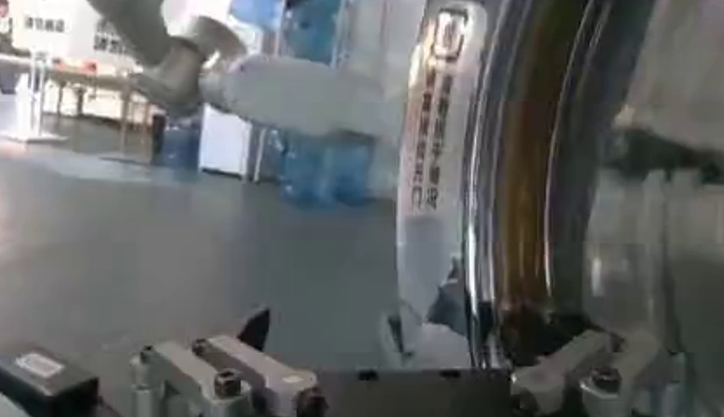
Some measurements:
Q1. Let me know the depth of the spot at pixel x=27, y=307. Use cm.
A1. About 104.5 cm from the camera.

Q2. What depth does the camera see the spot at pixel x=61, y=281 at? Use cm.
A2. Looks like 117.3 cm.

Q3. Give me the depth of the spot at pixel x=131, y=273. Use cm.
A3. 128.5 cm, roughly.

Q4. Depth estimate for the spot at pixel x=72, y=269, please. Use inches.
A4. 48.9 in, roughly.

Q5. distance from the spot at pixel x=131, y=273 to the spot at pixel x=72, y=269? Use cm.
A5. Approximately 11.8 cm.

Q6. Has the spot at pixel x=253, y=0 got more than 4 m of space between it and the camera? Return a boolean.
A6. false

